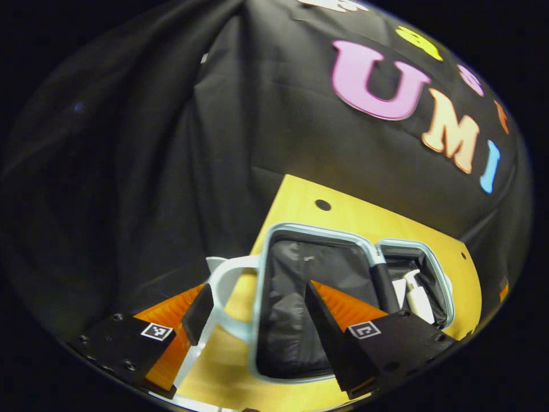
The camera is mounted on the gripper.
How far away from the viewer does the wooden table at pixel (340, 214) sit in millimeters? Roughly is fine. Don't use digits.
Five hundred fifty-two millimetres
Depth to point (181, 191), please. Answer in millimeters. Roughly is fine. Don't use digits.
Six hundred twenty-four millimetres
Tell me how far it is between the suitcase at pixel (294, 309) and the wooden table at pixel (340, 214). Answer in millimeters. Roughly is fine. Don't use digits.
Four hundred one millimetres
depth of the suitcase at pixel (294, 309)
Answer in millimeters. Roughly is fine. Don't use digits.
Two hundred seventeen millimetres
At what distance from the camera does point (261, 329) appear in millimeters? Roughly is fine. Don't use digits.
One hundred seventy-four millimetres
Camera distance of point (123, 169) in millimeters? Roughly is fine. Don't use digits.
Three hundred fifty-nine millimetres
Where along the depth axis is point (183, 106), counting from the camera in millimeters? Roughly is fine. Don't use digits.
Four hundred fifty-two millimetres
